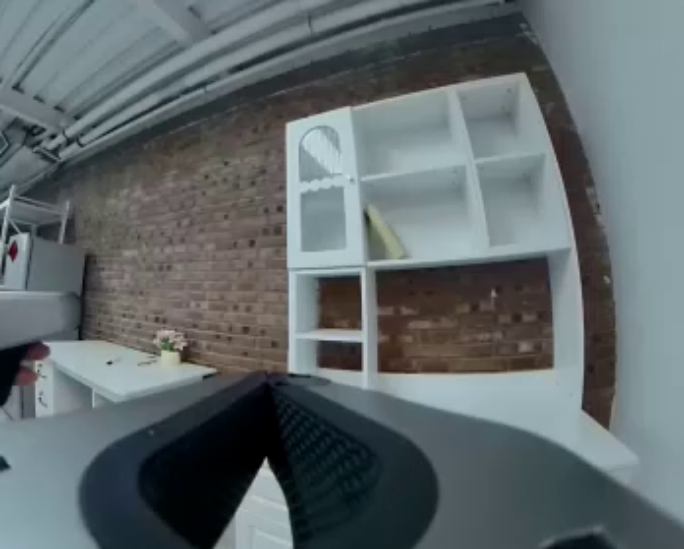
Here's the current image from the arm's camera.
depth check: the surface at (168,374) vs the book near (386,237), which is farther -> the surface at (168,374)
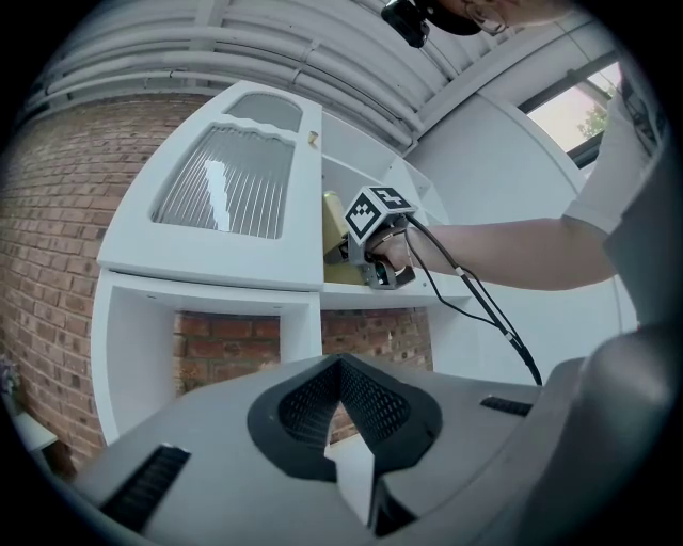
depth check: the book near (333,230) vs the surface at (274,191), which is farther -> the book near (333,230)
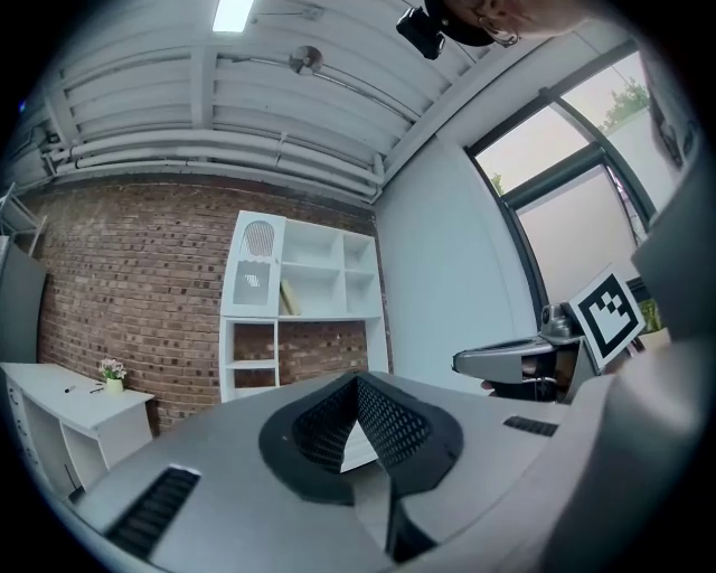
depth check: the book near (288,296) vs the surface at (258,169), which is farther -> the surface at (258,169)
